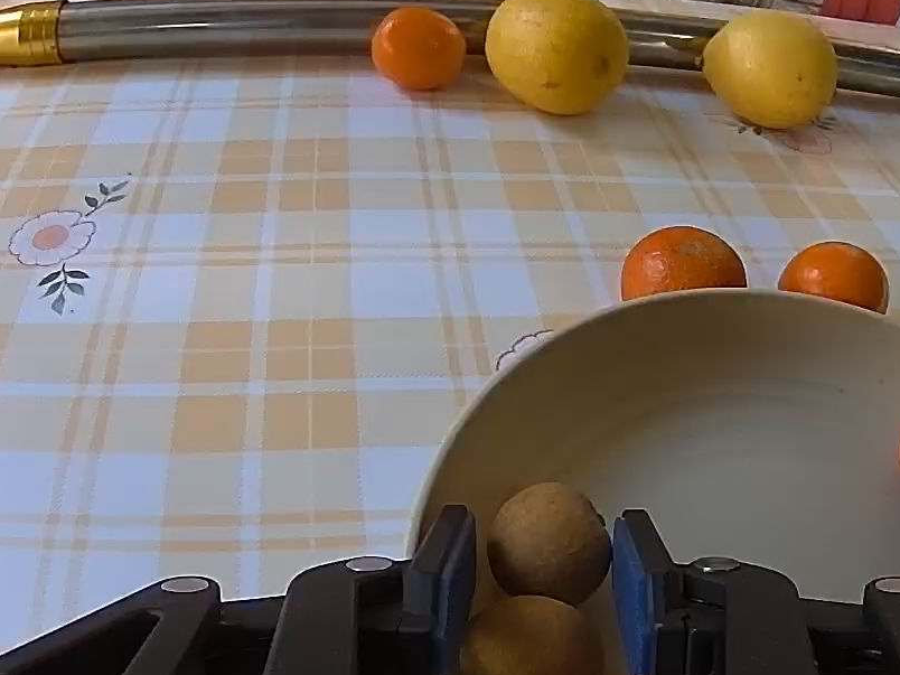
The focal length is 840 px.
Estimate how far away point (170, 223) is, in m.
0.26
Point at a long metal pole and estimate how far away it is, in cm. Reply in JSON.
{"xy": [264, 22], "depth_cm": 34.7}
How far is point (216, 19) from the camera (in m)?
0.34
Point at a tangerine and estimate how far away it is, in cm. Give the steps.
Pixel: (681, 255)
Endpoints: (623, 266), (736, 253)
Size in pixels = sqrt((736 - 623)**2 + (266 - 253)**2) = 114 px
True size ~ 3.4 cm
Distance = focal length * true size / size in pixels = 840 * 3.4 / 114 = 25.1 cm
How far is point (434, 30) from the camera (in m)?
0.34
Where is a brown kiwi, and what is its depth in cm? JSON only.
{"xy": [532, 655], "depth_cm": 14.1}
